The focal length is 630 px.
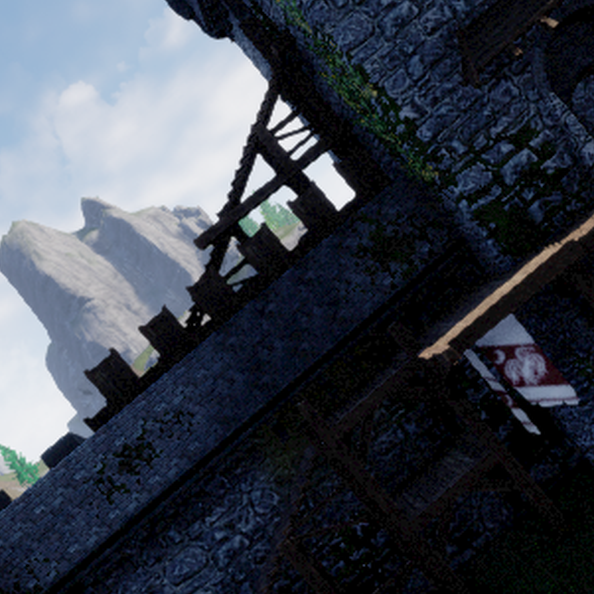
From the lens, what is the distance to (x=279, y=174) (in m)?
20.6

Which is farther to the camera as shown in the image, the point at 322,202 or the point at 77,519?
the point at 322,202

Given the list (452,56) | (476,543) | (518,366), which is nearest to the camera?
(518,366)

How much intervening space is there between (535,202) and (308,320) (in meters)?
6.99

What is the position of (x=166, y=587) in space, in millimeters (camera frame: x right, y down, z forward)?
(-3878, 8720, 18043)

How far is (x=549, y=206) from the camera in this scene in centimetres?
1706

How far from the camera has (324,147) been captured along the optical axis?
2081 cm

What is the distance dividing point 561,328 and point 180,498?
1171cm

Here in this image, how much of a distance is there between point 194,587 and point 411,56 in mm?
16137

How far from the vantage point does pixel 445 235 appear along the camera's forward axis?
19157mm

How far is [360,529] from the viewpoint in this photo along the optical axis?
18.5 meters

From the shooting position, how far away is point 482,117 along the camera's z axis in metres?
17.2

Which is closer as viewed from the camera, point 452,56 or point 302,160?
point 452,56

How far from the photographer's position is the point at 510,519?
739 inches

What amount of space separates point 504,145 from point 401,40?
12.6ft

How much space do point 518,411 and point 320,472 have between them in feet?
22.8

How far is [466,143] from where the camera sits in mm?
17199

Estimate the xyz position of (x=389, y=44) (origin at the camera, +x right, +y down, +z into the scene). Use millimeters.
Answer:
(2455, -6479, 17375)

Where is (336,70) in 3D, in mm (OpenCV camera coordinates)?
(1137, -6244, 18614)

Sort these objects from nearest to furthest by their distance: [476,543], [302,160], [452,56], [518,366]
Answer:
[518,366], [452,56], [476,543], [302,160]

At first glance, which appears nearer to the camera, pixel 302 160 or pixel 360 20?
pixel 360 20

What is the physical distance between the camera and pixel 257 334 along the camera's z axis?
18541 millimetres

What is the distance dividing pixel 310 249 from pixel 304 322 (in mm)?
2533
